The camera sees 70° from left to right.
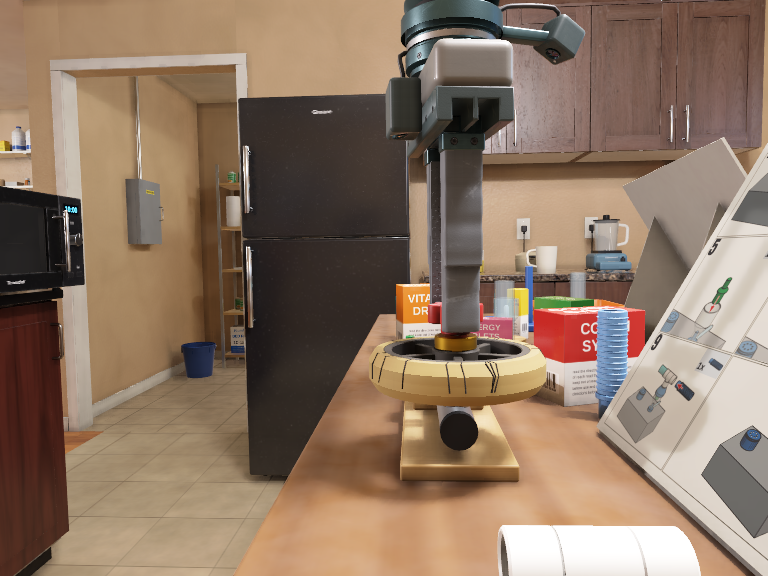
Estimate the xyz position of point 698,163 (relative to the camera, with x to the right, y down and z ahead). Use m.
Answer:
(0.360, -0.142, 0.630)

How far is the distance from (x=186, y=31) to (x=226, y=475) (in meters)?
2.35

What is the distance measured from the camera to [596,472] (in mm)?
384

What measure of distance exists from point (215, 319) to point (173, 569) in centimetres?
371.4

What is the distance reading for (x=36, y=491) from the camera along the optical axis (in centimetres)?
168.5

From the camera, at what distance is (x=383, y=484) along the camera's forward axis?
0.37 meters

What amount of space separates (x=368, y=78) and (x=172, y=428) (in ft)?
7.51

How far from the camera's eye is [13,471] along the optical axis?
62.60 inches

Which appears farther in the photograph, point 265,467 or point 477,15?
point 265,467

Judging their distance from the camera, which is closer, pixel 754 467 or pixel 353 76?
pixel 754 467

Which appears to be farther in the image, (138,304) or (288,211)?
(138,304)

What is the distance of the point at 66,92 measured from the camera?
3.11 meters

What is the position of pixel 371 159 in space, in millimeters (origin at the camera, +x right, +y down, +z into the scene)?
(-52, -539, 2310)

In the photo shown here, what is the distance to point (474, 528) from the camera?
0.31 m

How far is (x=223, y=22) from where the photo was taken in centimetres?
300.8

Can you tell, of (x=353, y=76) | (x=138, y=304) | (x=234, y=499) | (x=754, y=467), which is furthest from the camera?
(x=138, y=304)

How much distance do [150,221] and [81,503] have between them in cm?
230.6

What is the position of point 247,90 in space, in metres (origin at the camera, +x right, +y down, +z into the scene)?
(-0.748, -1.083, 3.021)

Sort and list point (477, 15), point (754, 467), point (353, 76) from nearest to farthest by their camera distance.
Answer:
point (754, 467), point (477, 15), point (353, 76)

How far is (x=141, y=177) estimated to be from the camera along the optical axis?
4.05m

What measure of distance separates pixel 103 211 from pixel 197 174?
168.1 centimetres

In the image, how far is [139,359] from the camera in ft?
13.37

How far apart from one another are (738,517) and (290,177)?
221.1 cm
